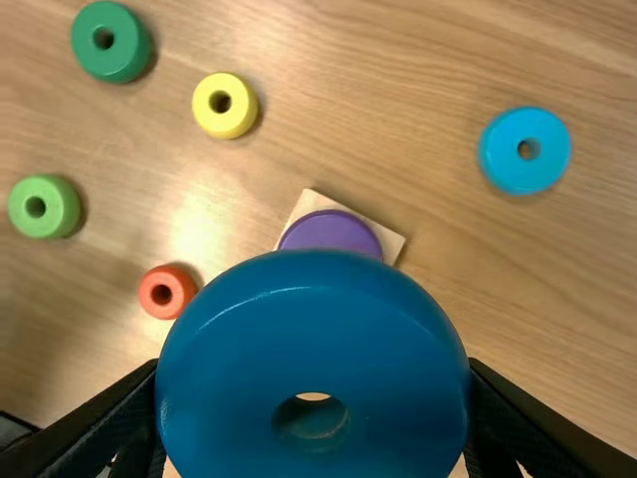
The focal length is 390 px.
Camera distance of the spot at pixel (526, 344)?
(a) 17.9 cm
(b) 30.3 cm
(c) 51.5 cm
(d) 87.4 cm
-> (b)
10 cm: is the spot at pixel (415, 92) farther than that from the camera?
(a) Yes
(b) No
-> (a)
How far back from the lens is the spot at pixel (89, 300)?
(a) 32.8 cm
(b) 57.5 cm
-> (a)
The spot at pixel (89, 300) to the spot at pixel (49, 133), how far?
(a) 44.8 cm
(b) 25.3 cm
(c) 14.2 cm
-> (c)
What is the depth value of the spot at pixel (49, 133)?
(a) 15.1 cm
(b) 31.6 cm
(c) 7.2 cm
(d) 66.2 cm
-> (b)
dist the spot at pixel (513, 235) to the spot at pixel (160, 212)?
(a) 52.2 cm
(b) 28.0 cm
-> (b)
